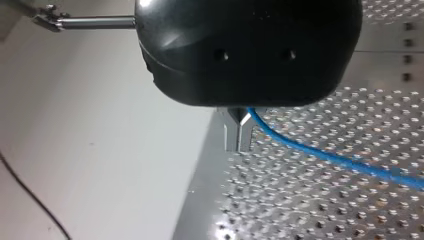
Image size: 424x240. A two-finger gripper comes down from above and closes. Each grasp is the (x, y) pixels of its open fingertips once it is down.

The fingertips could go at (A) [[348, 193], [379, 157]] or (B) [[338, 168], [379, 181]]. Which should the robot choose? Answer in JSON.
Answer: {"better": "A", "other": "too_narrow"}

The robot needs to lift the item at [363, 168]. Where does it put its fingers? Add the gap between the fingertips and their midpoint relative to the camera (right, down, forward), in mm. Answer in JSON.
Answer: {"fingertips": [[354, 184], [364, 162]], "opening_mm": 31, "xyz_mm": [164, 50, 347]}

